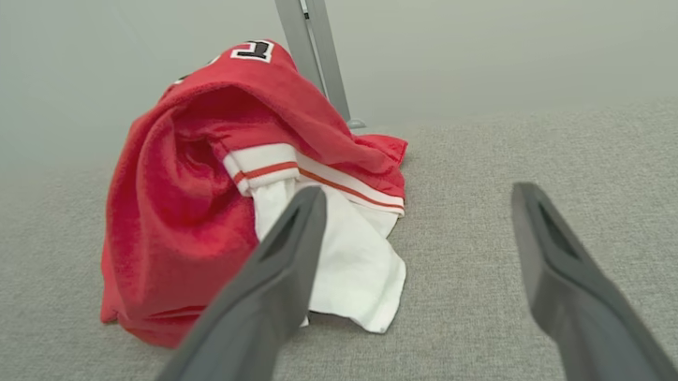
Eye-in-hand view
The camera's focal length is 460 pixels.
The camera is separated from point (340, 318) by 26.1 centimeters.
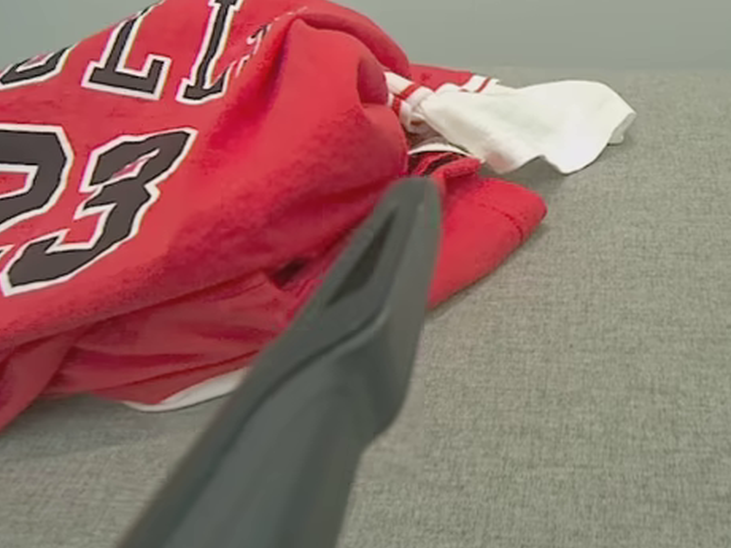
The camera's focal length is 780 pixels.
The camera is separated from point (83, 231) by 27.3 centimeters.
